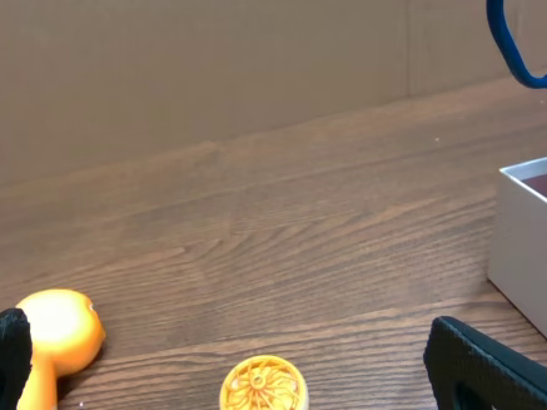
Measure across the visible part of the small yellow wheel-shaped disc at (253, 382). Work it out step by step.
True size: about 4.9 cm
Edge pixels: (223, 382), (306, 382)
Size in pixels = 306 - 223 = 83 px
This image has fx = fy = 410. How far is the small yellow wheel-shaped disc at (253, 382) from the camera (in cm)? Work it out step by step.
Depth = focal length * true size / size in pixels = 410 * 4.9 / 83 = 24.2 cm
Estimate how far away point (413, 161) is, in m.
0.447
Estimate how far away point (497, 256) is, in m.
0.277
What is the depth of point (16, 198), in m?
0.597
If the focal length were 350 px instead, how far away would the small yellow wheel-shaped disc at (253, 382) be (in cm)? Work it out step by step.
Depth = focal length * true size / size in pixels = 350 * 4.9 / 83 = 20.7 cm
